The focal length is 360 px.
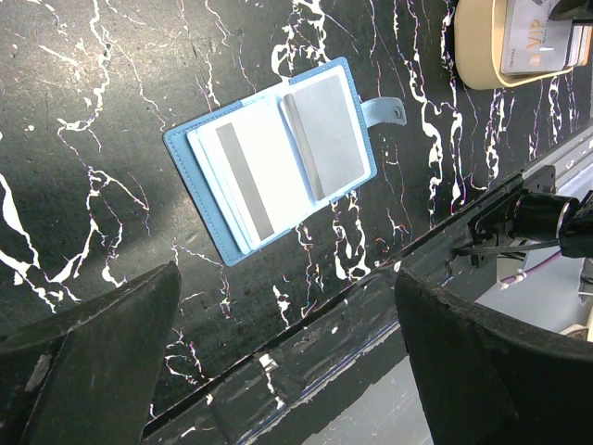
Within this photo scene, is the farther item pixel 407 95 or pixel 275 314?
pixel 407 95

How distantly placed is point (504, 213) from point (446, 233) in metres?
0.111

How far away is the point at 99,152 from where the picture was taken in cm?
20.9

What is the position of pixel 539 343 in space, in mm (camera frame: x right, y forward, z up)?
(49, 71, -23)

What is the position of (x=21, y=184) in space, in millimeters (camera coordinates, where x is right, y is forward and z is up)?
(-143, 192, 21)

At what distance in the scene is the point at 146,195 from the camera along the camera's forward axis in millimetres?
228

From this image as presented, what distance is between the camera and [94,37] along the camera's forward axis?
0.196 meters

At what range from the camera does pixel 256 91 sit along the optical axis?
0.254m

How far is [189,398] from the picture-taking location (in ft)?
0.904

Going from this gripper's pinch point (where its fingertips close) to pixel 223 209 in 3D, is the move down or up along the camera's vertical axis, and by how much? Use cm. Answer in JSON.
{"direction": "up", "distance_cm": 3.0}

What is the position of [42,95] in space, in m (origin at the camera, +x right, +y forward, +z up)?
(-0.131, 0.189, 0.068)

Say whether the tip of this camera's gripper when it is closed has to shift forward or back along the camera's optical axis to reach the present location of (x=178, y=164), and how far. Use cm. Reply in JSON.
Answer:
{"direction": "forward", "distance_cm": 8.2}

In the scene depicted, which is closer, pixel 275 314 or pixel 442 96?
pixel 275 314

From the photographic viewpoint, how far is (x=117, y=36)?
0.202 metres

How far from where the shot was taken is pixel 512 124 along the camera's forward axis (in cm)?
44.4

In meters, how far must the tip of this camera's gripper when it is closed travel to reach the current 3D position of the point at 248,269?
0.134

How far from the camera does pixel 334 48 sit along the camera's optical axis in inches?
11.11

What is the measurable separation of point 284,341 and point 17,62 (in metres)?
0.264

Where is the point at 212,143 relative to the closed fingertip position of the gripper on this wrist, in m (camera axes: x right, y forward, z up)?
(-0.048, 0.084, 0.071)

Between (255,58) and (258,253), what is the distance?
0.140 metres

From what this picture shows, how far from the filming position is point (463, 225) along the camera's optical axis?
1.408 feet

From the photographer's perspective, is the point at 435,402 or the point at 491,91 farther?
the point at 491,91

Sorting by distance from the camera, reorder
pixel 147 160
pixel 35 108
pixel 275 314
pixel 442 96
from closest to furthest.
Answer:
pixel 35 108 < pixel 147 160 < pixel 275 314 < pixel 442 96

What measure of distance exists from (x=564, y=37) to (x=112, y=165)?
0.440 metres

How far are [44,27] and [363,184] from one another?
0.248m

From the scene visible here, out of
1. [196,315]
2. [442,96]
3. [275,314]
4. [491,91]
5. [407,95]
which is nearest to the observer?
[196,315]

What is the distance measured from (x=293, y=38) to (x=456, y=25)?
184 millimetres
